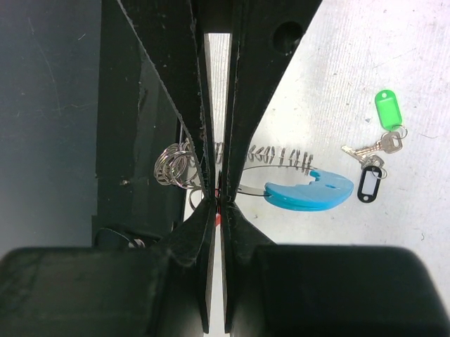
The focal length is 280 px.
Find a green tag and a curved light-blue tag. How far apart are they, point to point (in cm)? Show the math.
Green tag: at (388, 109), depth ≈ 32.6 cm
Curved light-blue tag: at (282, 194), depth ≈ 14.6 cm
Difference in the image plane ≈ 18.5 cm
Depth difference = 32.6 − 14.6 = 18.0 cm
Straight-line distance = √(difference in the image plane² + depth difference²) = √(18.5² + 18.0²) = 25.8 cm
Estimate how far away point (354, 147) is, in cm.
34.4
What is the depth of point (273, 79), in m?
0.085
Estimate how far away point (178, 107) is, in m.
0.092
